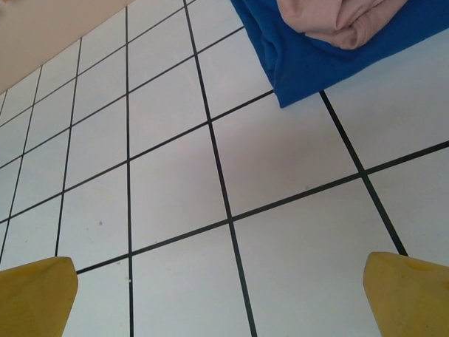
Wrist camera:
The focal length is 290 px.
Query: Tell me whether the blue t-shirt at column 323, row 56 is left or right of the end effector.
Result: Right.
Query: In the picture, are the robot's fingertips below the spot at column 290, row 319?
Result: No.
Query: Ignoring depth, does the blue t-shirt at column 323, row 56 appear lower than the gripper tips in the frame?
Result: No.
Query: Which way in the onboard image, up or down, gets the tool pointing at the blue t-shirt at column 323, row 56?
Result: Up.
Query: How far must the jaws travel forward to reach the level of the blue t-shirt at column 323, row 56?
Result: About 16.8 centimeters.
